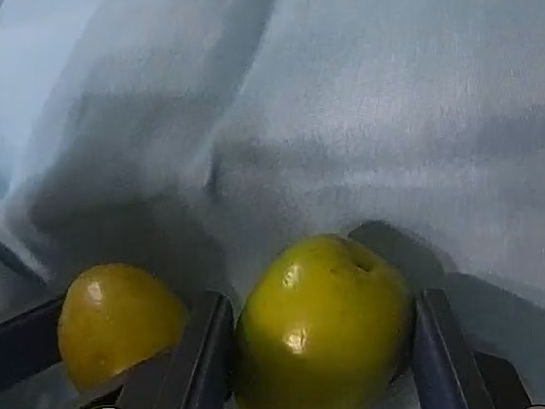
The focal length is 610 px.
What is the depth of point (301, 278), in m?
0.112
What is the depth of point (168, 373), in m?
0.092
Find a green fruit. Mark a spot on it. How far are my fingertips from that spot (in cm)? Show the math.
Where the fingertips would meet: at (326, 318), depth ≈ 12.9 cm
Green fruit: at (322, 331), depth ≈ 10.6 cm
Forward = object depth - fingertip depth = 10.6 - 12.9 = -2.3 cm
Right of the fingertips ≈ -0.1 cm
Down from the fingertips ≈ -0.4 cm
Total distance = √(forward² + right² + down²) = √((-2.3)² + (-0.1)² + (-0.4)²) = 2.3 cm
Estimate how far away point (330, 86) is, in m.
0.136
